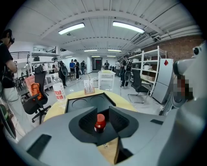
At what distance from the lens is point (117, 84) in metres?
2.865

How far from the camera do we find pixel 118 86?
100.38 inches

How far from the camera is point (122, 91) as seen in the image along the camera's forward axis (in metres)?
2.007

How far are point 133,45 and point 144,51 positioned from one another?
1.082m

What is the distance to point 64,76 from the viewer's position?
1909mm

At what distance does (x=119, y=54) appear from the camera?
4.462 metres

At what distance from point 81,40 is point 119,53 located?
3.698m

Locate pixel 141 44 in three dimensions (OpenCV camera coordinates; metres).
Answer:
(2.397, -2.369, 2.084)

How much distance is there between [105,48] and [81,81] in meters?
3.820

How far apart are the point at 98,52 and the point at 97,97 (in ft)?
17.792

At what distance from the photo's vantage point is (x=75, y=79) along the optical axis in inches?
141.95

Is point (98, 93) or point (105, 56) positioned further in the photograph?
point (105, 56)

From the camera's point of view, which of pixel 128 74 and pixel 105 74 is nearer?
pixel 105 74

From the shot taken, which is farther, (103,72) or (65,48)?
(65,48)

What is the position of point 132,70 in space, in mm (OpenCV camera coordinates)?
(911, -380, 1330)

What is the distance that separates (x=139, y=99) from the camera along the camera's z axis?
1.418 meters

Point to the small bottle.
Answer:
(99, 122)

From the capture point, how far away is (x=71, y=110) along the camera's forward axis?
7.41 inches

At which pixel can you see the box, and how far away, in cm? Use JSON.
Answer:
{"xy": [110, 99], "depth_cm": 27.1}
